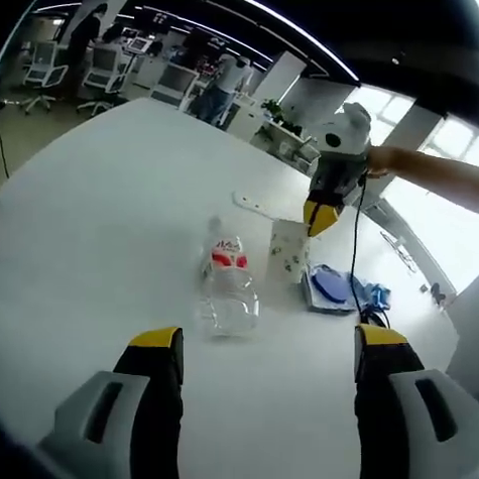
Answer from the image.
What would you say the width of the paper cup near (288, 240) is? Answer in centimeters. 5.1 cm
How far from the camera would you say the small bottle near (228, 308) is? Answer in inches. 8.5 in
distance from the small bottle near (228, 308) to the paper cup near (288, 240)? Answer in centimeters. 11.9 cm
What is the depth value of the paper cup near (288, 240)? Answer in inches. 11.0 in
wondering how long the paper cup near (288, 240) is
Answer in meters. 0.081 m
